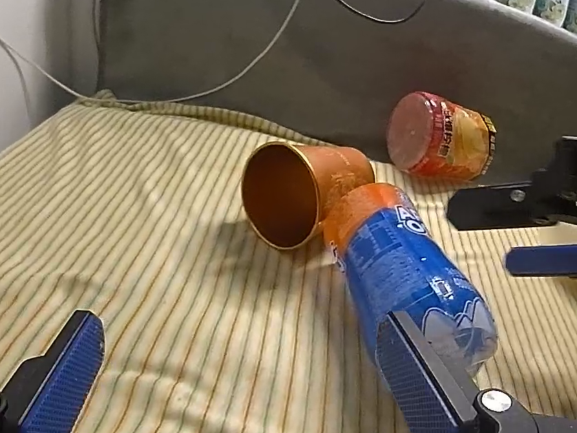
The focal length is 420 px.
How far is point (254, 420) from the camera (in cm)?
18.3
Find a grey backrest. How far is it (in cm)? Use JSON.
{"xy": [352, 48], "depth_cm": 42.4}
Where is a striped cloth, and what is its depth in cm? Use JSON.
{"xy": [180, 406], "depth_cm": 18.1}
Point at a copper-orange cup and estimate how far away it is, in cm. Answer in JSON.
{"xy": [297, 196], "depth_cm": 31.1}
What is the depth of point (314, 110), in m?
0.465
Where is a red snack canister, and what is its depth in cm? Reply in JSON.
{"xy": [442, 144], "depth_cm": 36.7}
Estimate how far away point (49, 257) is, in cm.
25.7
